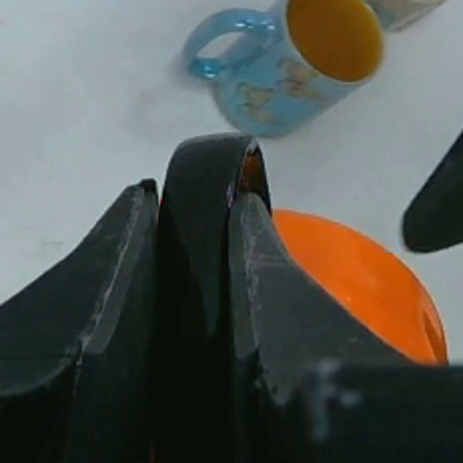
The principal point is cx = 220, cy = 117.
Relative to the camera, what is the 3D location of the shell mug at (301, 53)? Give three values in m along the axes x right, y up, z forward. [0.059, 0.047, 0.574]
I need the 3D location of the blue handle in the camera's coordinate frame (x right, y up, z forward). What is it in m? [0.010, 0.067, 0.537]
